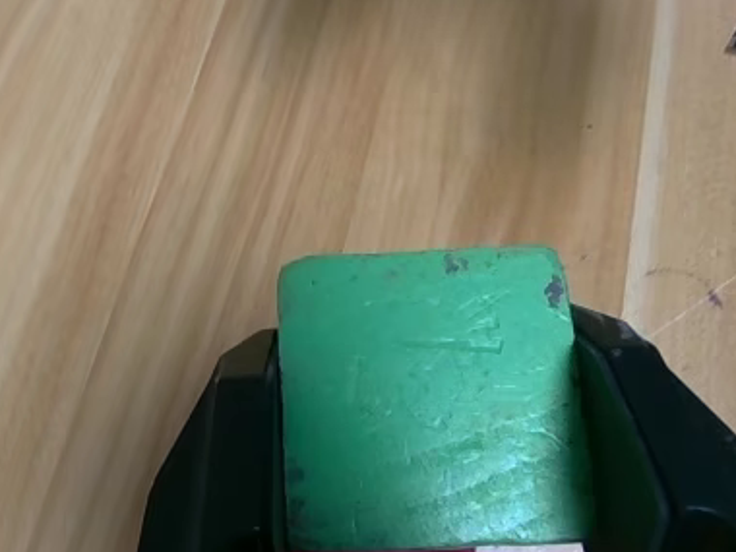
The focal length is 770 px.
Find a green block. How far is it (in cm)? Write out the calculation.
Pixel: (432, 405)
Edges: (427, 253), (441, 547)
Size in pixels = √((441 − 427)² + (547 − 253)²) = 294 px
True size ≈ 4.2 cm
Distance from the camera = focal length × true size ÷ size in pixels = 770 × 4.2 ÷ 294 = 11.0 cm
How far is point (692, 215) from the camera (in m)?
0.22
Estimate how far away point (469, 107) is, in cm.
23.3
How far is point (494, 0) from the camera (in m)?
0.24
